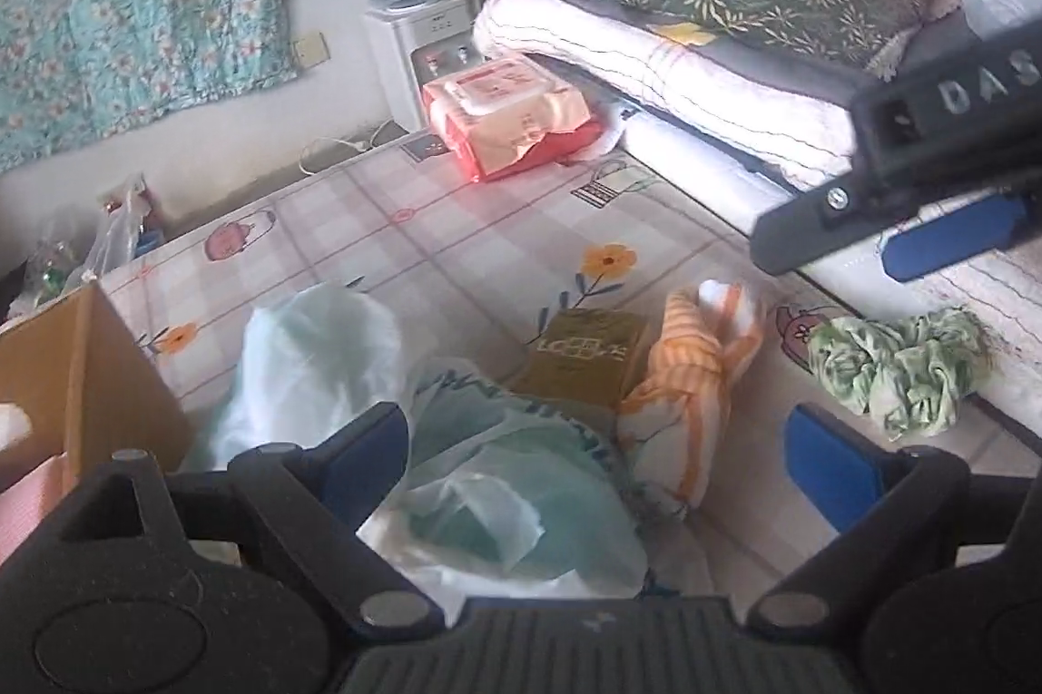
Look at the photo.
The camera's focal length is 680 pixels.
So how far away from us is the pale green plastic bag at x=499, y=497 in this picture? Maybe 22 centimeters.
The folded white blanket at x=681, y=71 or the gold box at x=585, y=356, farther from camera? The folded white blanket, by depth.
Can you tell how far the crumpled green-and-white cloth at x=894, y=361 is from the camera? I'd estimate 30 centimeters.
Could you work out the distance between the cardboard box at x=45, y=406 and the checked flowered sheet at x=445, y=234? Around 33 centimeters, point to point.
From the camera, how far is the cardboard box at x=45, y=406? Its depth is about 32 centimeters.
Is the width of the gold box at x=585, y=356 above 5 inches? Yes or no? no
